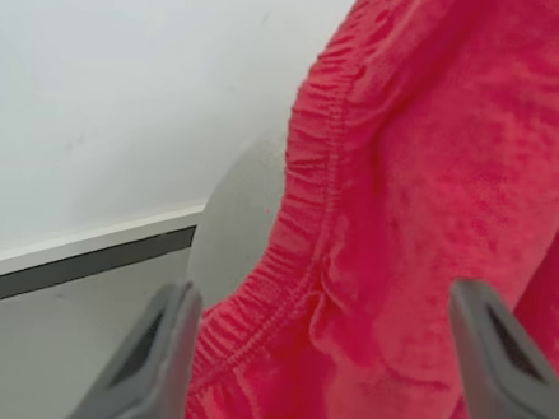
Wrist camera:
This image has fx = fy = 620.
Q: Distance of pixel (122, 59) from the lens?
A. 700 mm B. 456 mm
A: A
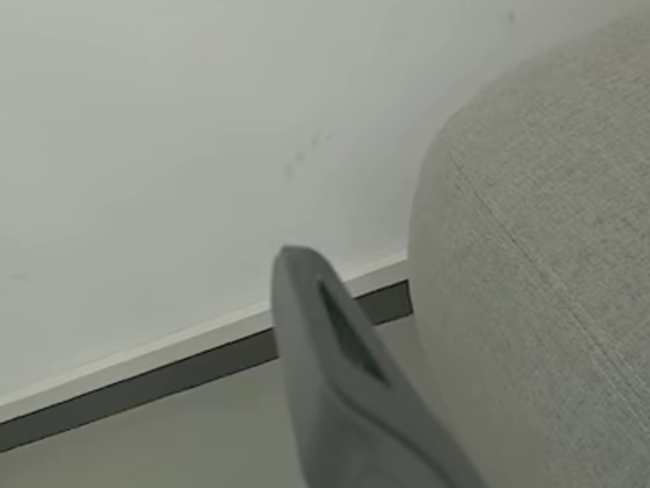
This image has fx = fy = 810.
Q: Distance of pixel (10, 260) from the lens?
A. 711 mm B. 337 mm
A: A
